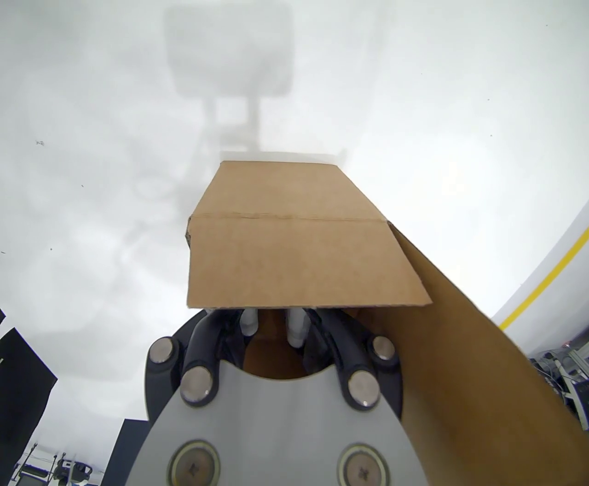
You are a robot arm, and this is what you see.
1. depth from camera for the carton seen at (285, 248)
About 73 millimetres
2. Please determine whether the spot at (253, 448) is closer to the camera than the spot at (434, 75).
Yes
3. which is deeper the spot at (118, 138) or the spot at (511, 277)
The spot at (511, 277)
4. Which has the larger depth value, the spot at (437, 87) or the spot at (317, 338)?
The spot at (437, 87)
